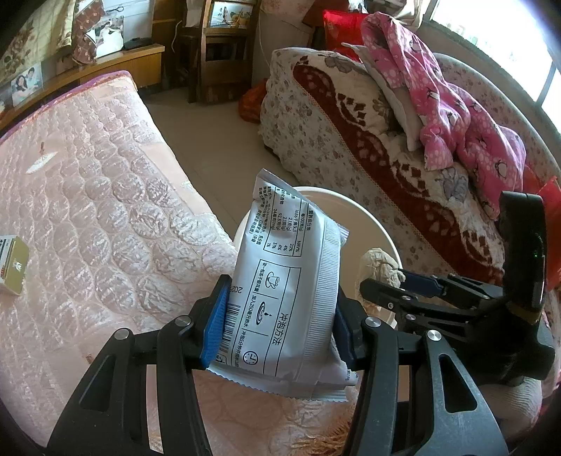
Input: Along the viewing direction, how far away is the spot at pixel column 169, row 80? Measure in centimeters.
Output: 114.4 centimeters
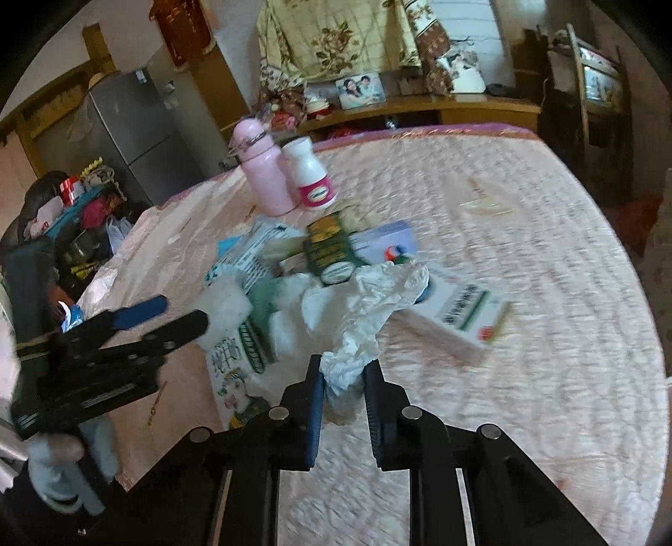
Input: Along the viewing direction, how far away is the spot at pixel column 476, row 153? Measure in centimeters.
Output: 36.6 centimeters
